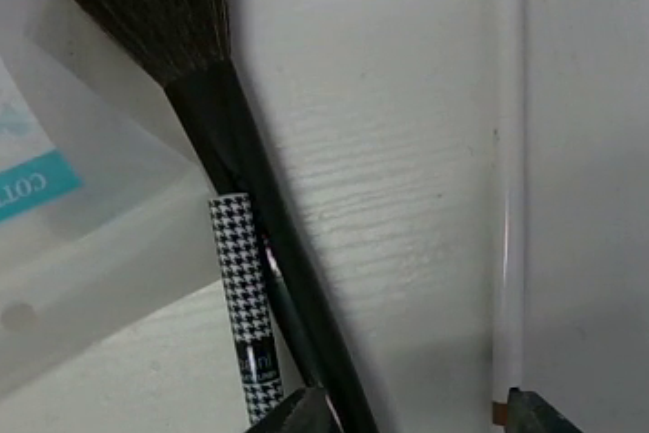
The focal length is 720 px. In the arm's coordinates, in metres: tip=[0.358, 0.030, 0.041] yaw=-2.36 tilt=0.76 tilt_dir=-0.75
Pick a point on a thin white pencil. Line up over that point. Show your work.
Thin white pencil: pixel (509, 162)
Spot straight below the gripper: (423, 369)
Offset right in the picture ≈ 0.023 m
Offset up in the picture ≈ 0.053 m
Picture right, in the arm's axes = (cos(yaw), sin(yaw)) = (cos(-2.36), sin(-2.36)) = (-0.710, -0.704)
Picture up, in the arm's axes = (-sin(yaw), cos(yaw)) = (0.704, -0.710)
Move = offset right × picture right + offset up × picture up = 0.023 × (-0.710, -0.704) + 0.053 × (0.704, -0.710) = (0.021, -0.054) m
Goal = tip + move = (0.358, 0.030) + (0.021, -0.054) = (0.379, -0.024) m
Length of the move = √(0.021² + (-0.054)²) = 0.058 m
Lined up before moving (within 0.02 m)? 0.058 ≥ 0.02, so no
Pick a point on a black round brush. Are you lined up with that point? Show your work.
Black round brush: pixel (268, 255)
Spot straight below the gripper: (423, 369)
Offset right in the picture ≈ -0.037 m
Offset up in the picture ≈ 0.031 m
Picture right, in the arm's axes = (cos(yaw), sin(yaw)) = (cos(-2.36), sin(-2.36)) = (-0.710, -0.704)
Picture up, in the arm's axes = (-sin(yaw), cos(yaw)) = (0.704, -0.710)
Move = offset right × picture right + offset up × picture up = -0.037 × (-0.710, -0.704) + 0.031 × (0.704, -0.710) = (0.048, 0.004) m
Goal = tip + move = (0.358, 0.030) + (0.048, 0.004) = (0.406, 0.034) m
Length of the move = √(0.048² + 0.004²) = 0.048 m
Lined up (within 0.02 m)? 0.048 ≥ 0.02, so no
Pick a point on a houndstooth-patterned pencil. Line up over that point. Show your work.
Houndstooth-patterned pencil: pixel (242, 288)
Spot straight below the gripper: (423, 369)
Offset right in the picture ≈ -0.042 m
Offset up in the picture ≈ 0.023 m
Picture right, in the arm's axes = (cos(yaw), sin(yaw)) = (cos(-2.36), sin(-2.36)) = (-0.710, -0.704)
Picture up, in the arm's axes = (-sin(yaw), cos(yaw)) = (0.704, -0.710)
Move = offset right × picture right + offset up × picture up = -0.042 × (-0.710, -0.704) + 0.023 × (0.704, -0.710) = (0.046, 0.013) m
Goal = tip + move = (0.358, 0.030) + (0.046, 0.013) = (0.404, 0.043) m
Length of the move = √(0.046² + 0.013²) = 0.048 m
Lined up before moving (within 0.02 m)? 0.048 ≥ 0.02, so no
